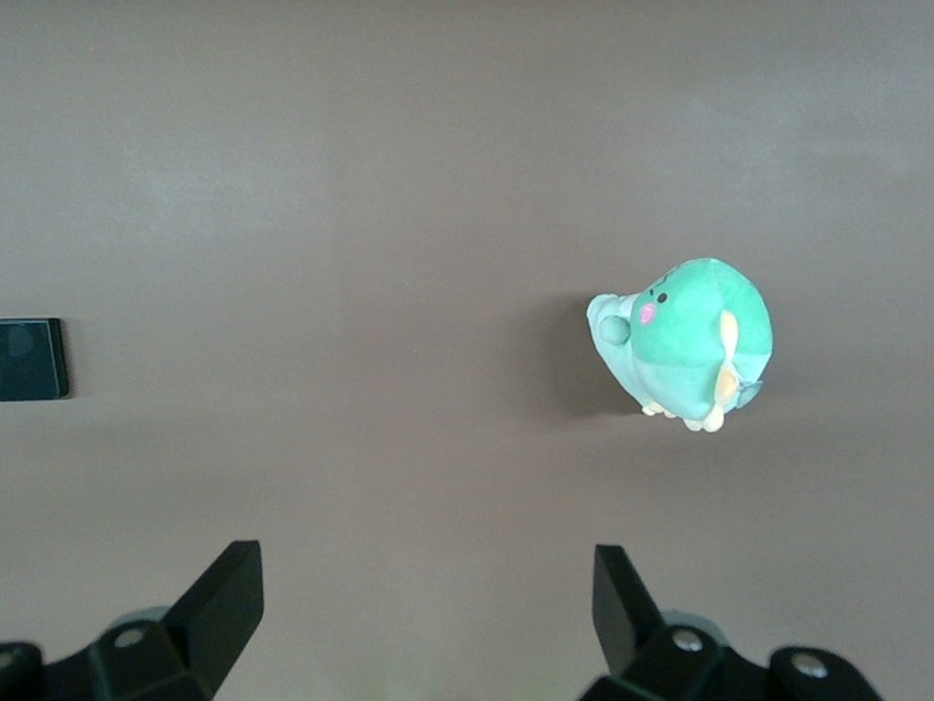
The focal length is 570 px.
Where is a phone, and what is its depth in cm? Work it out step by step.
Pixel: (28, 359)
Endpoints: (35, 319), (35, 400)
Span in pixels = 400 − 319 = 81 px
Actual span ≈ 8.5 cm
Distance = focal length × actual span ÷ span in pixels = 570 × 8.5 ÷ 81 = 59.8 cm
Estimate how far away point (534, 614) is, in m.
0.641
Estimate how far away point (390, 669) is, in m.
0.651
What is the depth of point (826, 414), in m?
0.605
